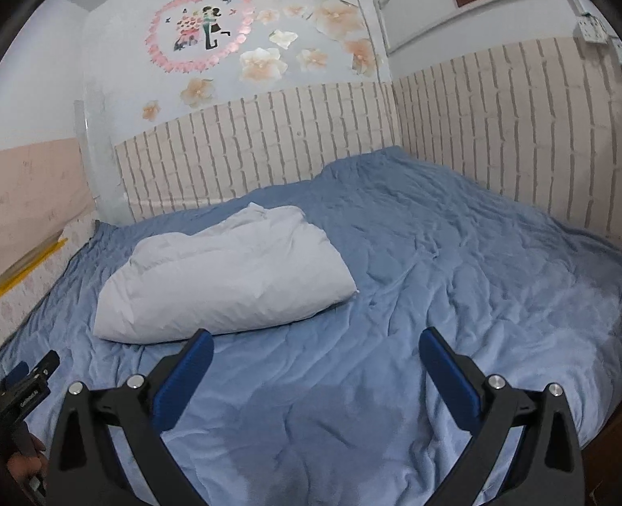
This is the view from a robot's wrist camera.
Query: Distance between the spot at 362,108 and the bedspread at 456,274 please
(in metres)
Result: 1.350
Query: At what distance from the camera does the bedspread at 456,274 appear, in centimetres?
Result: 42.3
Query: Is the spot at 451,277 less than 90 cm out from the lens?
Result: Yes.
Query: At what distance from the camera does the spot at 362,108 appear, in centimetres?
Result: 137.5
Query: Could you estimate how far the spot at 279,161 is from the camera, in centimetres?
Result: 145.4
